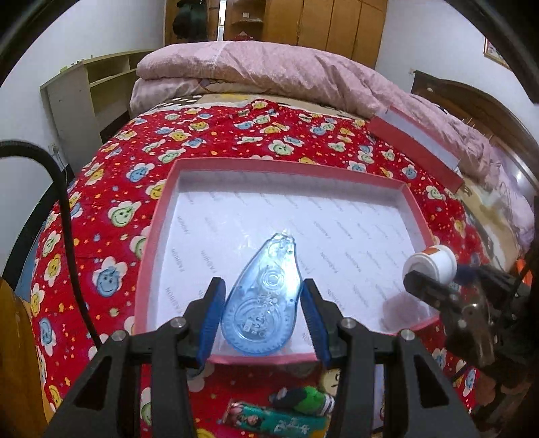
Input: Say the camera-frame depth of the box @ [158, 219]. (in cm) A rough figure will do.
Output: Close to 16 cm.
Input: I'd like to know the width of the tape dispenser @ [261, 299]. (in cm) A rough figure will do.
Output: Around 4 cm across.
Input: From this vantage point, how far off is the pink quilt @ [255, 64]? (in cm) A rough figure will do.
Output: Estimated at 53 cm.
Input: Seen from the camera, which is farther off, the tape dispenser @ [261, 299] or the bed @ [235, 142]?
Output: the bed
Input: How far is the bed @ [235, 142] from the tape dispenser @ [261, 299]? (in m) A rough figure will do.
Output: The distance is about 0.26 m.
